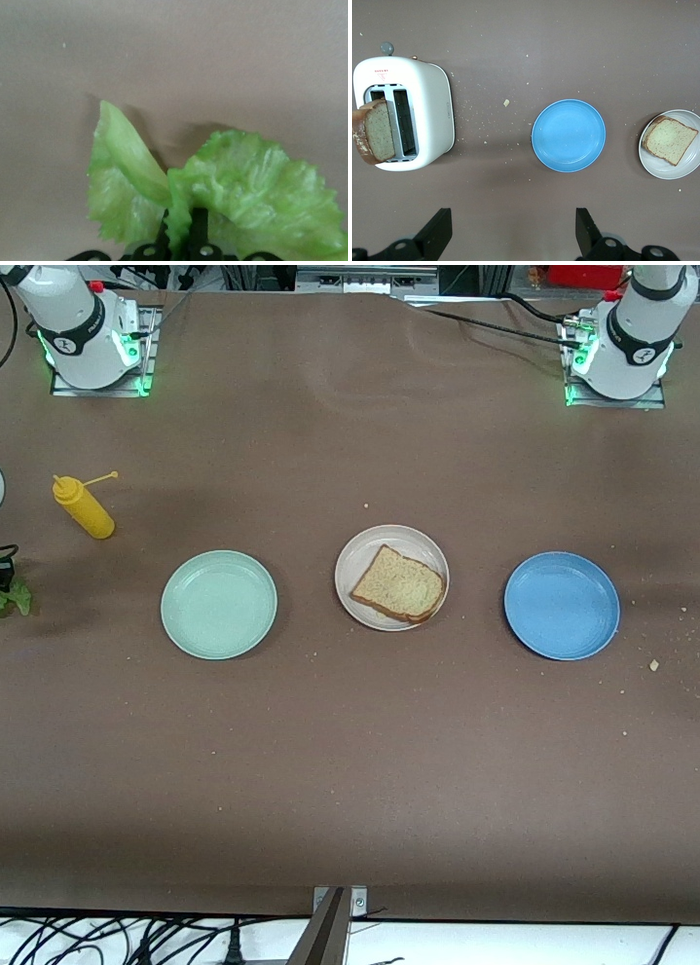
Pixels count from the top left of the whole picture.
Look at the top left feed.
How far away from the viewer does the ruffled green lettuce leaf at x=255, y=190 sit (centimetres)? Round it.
It's 15 cm away.
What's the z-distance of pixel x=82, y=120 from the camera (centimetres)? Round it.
Roughly 16 cm.
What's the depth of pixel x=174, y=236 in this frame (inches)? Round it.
The camera is 6 in from pixel x=174, y=236.
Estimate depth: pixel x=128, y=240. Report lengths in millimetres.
Approximately 168 mm.
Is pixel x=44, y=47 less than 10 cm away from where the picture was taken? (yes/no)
No.
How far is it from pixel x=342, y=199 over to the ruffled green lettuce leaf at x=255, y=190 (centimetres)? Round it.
Close to 5 cm.
